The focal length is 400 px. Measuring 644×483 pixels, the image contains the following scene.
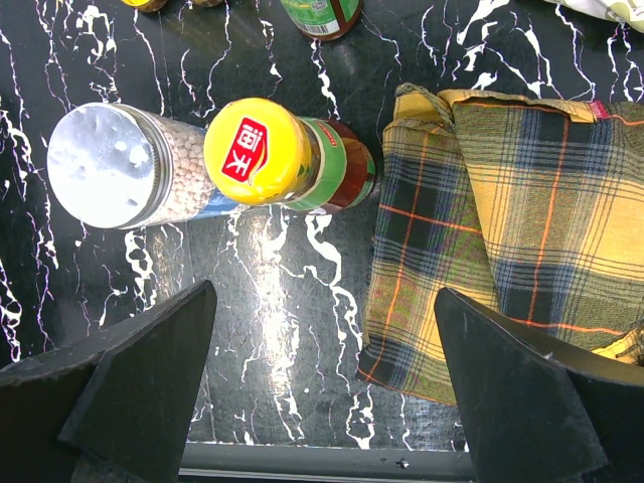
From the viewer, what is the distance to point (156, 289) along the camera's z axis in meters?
0.352

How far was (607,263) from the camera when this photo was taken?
0.236 m

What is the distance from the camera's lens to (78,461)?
0.232 ft

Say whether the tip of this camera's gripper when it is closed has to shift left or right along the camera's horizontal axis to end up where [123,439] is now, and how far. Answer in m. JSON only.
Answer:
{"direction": "left", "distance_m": 0.042}

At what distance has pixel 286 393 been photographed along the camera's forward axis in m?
0.341

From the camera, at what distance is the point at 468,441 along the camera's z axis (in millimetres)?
116

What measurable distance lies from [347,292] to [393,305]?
0.042 m

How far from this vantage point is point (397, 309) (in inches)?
11.51

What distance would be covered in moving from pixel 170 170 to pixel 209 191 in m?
0.045

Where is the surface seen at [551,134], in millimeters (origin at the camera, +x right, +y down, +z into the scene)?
(133, -66, 230)

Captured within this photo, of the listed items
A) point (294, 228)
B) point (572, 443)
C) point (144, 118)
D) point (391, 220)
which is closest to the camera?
point (572, 443)

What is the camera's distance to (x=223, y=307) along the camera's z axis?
34.1cm

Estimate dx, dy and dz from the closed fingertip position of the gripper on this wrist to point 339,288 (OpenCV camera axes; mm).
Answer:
(13, 15, 169)

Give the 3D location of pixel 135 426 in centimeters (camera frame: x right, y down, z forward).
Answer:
(-4.4, 4.1, 8.9)

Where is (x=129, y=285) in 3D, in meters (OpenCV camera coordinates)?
(-0.179, 0.036, 0.357)

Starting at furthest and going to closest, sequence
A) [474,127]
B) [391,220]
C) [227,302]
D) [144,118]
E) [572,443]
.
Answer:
[227,302], [391,220], [474,127], [144,118], [572,443]

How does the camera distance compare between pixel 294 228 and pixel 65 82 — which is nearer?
pixel 294 228

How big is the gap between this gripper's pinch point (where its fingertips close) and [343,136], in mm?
82

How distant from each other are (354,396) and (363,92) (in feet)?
0.800

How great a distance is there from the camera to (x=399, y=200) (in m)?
0.274

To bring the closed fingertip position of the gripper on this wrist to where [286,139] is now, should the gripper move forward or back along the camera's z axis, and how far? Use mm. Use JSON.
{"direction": "back", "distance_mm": 31}

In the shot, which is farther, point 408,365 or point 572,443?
point 408,365

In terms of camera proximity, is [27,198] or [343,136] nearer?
[343,136]

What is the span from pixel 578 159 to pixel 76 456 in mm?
265

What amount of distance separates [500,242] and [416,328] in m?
0.087

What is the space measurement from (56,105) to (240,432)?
335mm

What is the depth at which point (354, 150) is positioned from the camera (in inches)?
7.70
